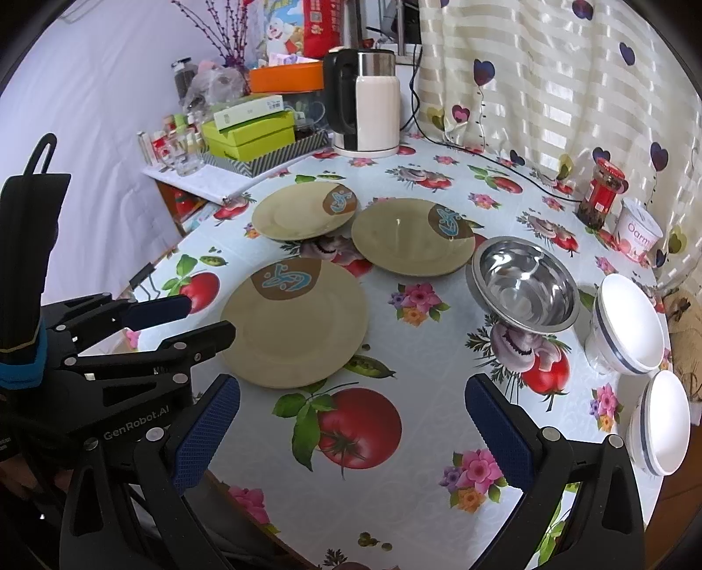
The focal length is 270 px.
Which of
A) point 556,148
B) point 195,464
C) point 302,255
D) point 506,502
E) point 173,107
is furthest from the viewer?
point 173,107

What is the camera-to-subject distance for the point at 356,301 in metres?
0.25

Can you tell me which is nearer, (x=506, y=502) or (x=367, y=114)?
(x=506, y=502)

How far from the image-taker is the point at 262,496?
15.7 centimetres

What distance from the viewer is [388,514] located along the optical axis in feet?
0.48

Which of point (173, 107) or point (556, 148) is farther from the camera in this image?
point (173, 107)

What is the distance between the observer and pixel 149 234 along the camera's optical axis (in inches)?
34.99

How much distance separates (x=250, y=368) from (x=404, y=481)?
157 mm

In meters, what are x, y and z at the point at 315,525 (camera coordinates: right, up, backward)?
(-0.025, -0.164, -0.143)

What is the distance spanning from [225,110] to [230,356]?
48.3cm

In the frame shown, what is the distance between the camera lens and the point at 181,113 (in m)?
0.63

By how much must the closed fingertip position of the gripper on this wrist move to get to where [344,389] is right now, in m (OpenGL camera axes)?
(-0.006, -0.038, -0.084)

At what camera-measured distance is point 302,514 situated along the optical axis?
0.15 metres

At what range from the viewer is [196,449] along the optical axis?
0.07 meters

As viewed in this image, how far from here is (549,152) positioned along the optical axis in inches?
16.29

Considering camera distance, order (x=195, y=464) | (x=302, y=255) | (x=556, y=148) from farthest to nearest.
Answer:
1. (x=556, y=148)
2. (x=302, y=255)
3. (x=195, y=464)

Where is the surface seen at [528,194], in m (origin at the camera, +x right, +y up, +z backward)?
(0.343, 0.202, -0.411)

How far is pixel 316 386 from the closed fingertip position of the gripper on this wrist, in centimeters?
9.9

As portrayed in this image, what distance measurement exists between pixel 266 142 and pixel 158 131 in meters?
0.66

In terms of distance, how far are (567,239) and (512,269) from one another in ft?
0.62

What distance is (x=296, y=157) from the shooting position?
0.53m

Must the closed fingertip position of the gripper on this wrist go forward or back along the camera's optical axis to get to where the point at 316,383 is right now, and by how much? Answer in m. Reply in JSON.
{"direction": "forward", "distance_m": 0.088}

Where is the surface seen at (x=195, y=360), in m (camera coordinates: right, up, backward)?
(-0.083, -0.033, -0.125)

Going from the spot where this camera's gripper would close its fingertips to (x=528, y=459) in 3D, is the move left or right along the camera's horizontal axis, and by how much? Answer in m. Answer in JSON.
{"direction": "right", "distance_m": 0.050}

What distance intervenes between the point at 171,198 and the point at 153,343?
0.90 m

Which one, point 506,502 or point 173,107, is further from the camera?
point 173,107

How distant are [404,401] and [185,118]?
102.1 cm
